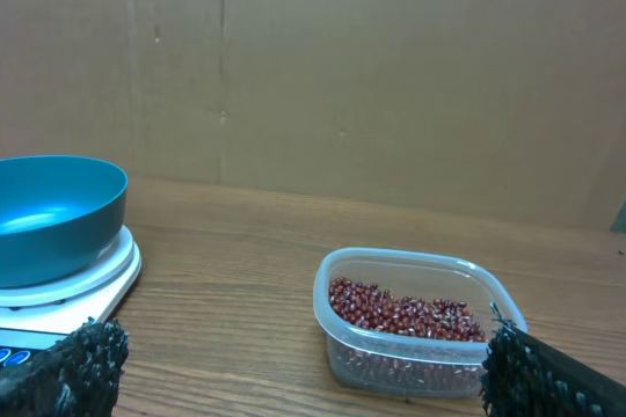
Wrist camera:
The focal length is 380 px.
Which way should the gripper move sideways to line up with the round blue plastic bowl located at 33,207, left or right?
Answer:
Left.
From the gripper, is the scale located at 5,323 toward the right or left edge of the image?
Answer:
Left.
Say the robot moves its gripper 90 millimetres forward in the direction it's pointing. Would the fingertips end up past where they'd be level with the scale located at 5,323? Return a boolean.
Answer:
False
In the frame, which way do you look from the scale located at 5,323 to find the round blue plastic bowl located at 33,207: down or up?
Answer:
Up.
